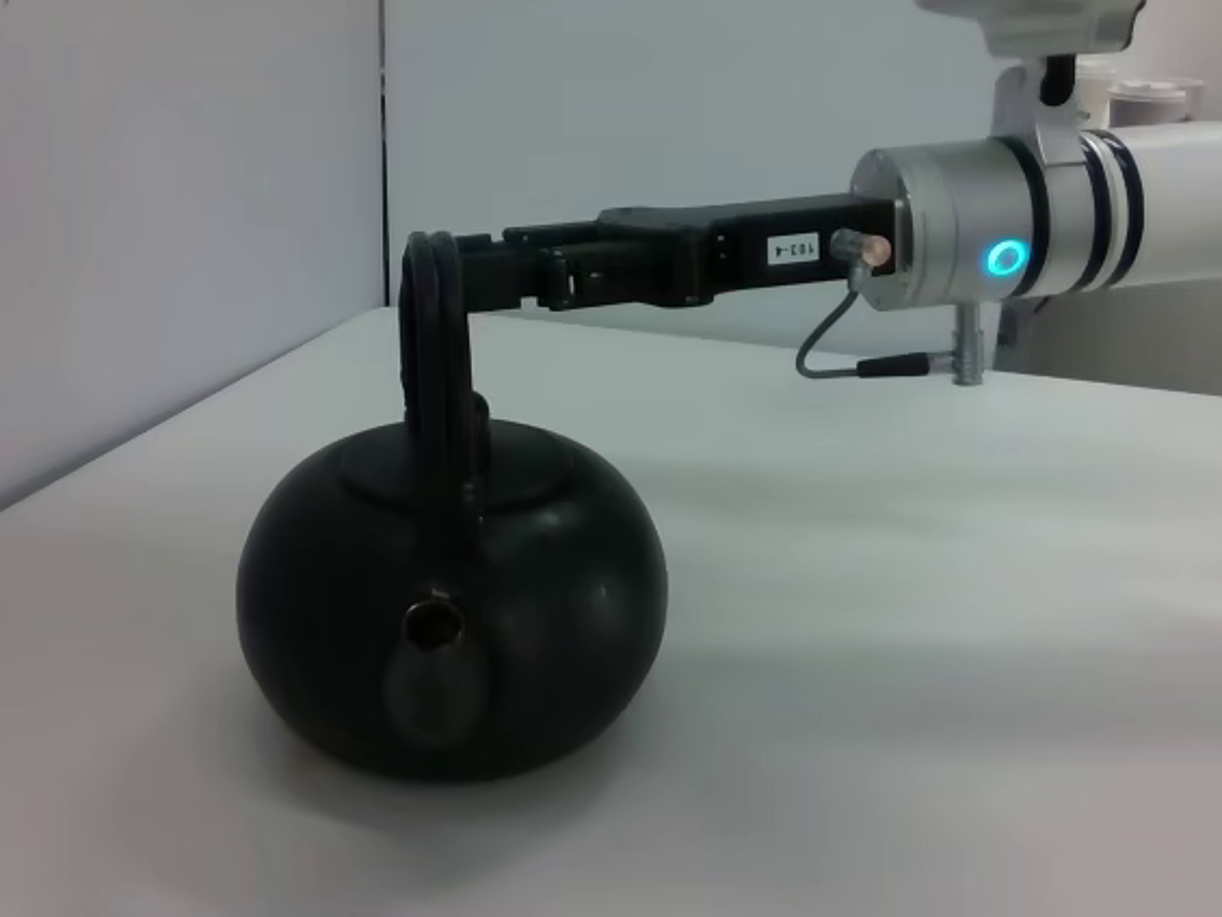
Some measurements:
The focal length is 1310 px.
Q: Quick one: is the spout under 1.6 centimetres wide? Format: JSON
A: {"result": false}
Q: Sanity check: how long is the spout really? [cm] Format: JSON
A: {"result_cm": 4.1}
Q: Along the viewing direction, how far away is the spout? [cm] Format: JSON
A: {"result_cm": 34.7}
